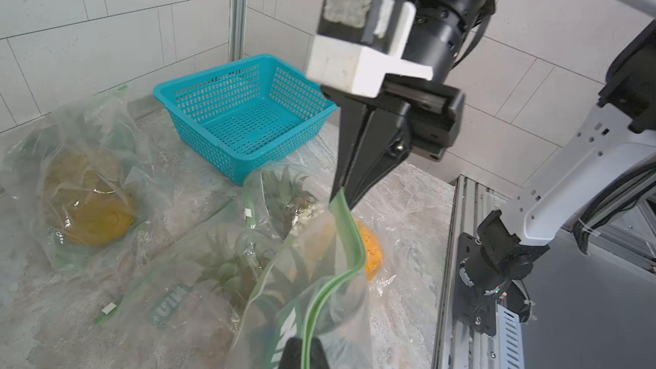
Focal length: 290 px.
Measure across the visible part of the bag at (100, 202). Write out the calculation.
Physical size ≈ 20.8 cm
Endpoints: (52, 123), (128, 248)
Size in pixels = √((128 - 52)² + (248 - 123)²) = 146 px
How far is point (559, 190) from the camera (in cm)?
37.9
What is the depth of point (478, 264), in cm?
51.0
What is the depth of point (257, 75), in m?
0.754
